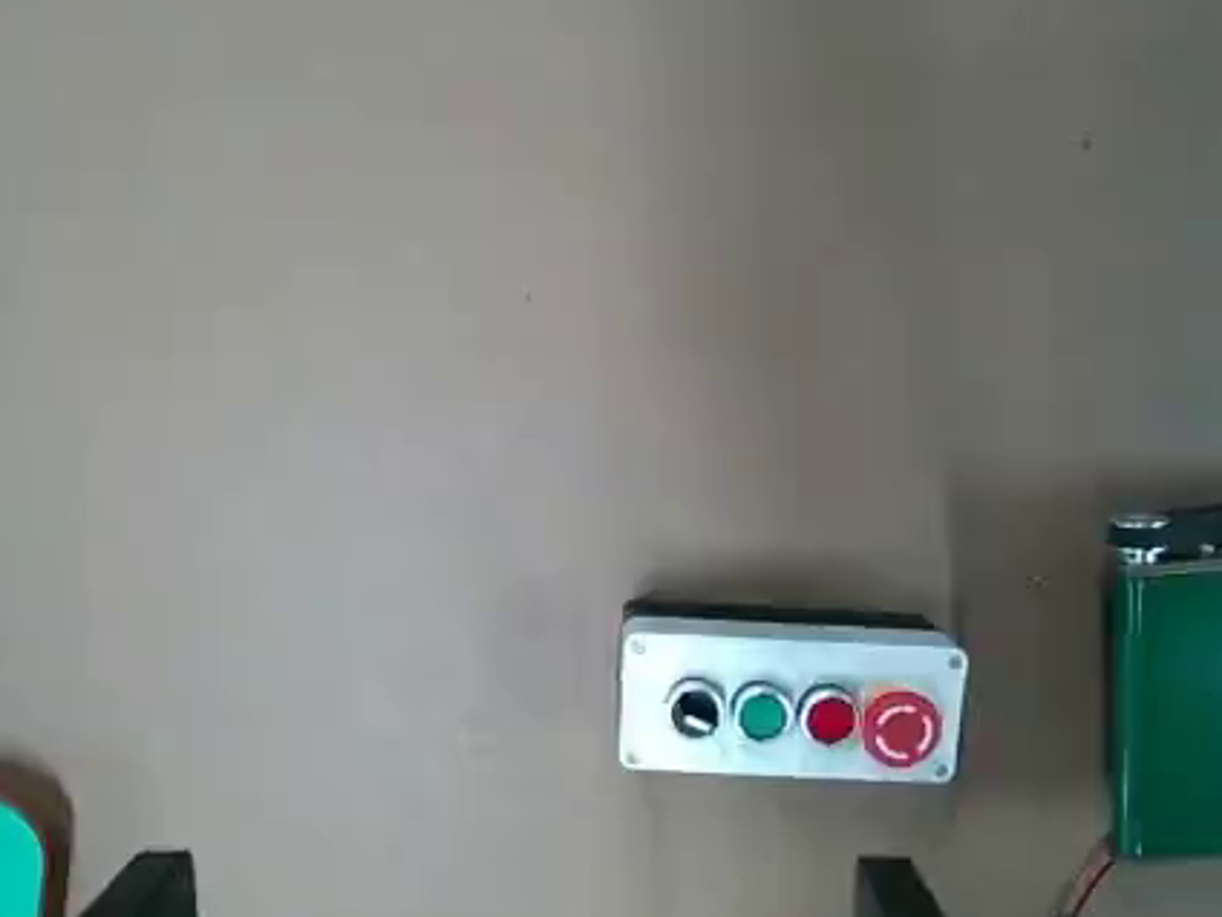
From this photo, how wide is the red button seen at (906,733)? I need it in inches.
1.4in
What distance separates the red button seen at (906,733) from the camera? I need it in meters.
0.537m
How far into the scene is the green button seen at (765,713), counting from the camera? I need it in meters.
0.546m
